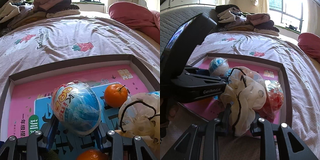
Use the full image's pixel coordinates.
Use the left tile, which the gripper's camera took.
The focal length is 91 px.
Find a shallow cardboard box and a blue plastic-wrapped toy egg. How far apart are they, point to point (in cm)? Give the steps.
Shallow cardboard box: pixel (3, 97), depth ≈ 13.3 cm
Blue plastic-wrapped toy egg: pixel (77, 107), depth ≈ 7.6 cm
Gap in the image plane ≈ 13.9 cm
Depth gap = 13.3 - 7.6 = 5.7 cm
Straight-line distance = √(gap in the image plane² + depth gap²) = √(13.9² + 5.7²) = 15.0 cm
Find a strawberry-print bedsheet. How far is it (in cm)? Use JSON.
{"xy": [54, 39], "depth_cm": 28.9}
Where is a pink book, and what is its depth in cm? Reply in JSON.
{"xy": [20, 97], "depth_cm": 15.9}
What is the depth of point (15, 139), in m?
0.06
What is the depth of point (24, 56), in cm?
23.9
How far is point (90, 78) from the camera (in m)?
0.18
